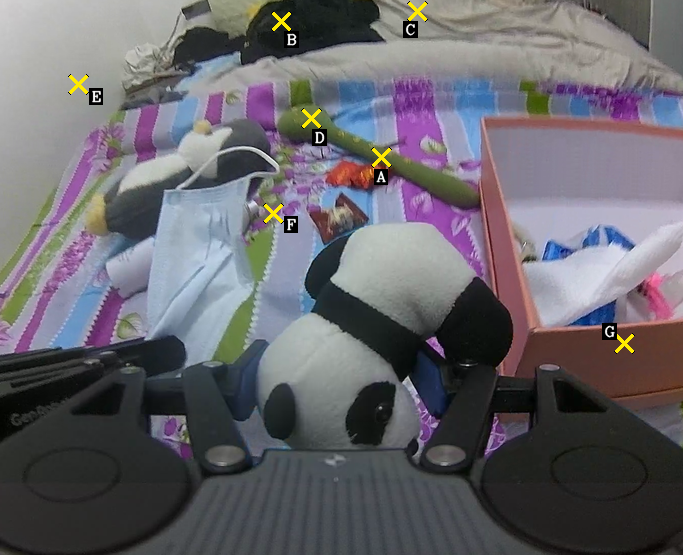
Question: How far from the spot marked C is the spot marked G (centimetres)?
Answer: 110.4

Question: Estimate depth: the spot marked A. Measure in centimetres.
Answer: 54.6

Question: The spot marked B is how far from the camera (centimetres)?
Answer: 95.8

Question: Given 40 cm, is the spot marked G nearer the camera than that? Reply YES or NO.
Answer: YES

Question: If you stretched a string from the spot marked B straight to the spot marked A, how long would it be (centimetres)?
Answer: 77.4

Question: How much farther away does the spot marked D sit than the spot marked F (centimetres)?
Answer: 12.5

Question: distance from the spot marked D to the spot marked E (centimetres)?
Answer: 135.5

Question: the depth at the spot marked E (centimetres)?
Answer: 120.4

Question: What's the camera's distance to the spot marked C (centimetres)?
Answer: 90.3

